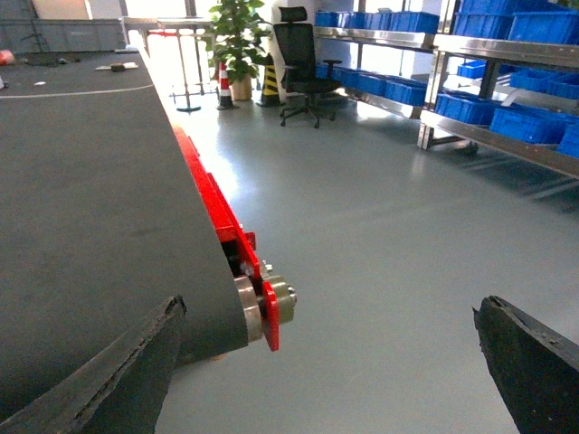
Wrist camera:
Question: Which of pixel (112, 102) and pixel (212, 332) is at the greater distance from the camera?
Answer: pixel (112, 102)

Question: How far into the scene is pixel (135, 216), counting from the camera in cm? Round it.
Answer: 58

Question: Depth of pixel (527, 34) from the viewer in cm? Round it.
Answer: 217

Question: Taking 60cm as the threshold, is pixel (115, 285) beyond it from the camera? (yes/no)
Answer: no

